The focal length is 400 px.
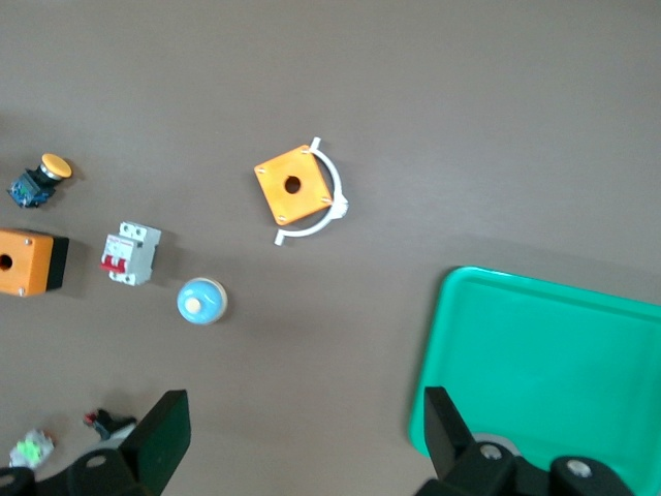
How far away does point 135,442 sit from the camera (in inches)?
4.48

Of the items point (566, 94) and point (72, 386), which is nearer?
point (566, 94)

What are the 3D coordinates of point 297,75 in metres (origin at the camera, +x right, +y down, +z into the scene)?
(-0.048, -0.236, 0.542)

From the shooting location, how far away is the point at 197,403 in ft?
1.90

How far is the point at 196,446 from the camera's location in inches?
22.99

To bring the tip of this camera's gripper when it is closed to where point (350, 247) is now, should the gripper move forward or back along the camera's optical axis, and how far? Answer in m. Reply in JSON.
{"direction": "forward", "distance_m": 0.388}

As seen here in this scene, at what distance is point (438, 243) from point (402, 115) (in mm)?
180

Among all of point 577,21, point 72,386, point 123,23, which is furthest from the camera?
point 72,386

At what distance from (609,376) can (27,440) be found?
2.698 feet

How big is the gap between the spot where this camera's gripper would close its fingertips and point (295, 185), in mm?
366

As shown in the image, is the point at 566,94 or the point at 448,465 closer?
the point at 448,465

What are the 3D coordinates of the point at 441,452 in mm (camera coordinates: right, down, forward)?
(34, 63, 125)

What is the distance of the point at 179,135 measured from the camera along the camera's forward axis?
1.827 feet

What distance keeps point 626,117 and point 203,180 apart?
0.57m

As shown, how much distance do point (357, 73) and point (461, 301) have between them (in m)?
0.34

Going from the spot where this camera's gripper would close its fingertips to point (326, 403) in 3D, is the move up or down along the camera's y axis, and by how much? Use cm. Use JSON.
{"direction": "down", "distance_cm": 15.9}

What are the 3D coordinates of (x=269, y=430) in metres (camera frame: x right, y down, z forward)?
(-0.092, 0.261, 0.576)

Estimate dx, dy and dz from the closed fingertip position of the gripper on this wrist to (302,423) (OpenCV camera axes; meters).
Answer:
(-0.034, 0.189, 0.408)

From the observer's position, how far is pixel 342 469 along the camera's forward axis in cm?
57.3

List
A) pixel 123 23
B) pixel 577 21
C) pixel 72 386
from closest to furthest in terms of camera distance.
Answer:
pixel 577 21 → pixel 123 23 → pixel 72 386

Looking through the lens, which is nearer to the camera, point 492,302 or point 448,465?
point 448,465

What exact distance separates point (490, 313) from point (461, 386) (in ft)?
0.36

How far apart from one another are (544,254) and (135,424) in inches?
24.73

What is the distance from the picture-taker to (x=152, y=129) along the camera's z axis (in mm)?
559

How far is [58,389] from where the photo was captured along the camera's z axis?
1.942ft

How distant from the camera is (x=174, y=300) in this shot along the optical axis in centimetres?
57.3

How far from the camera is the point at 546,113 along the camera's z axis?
525 mm
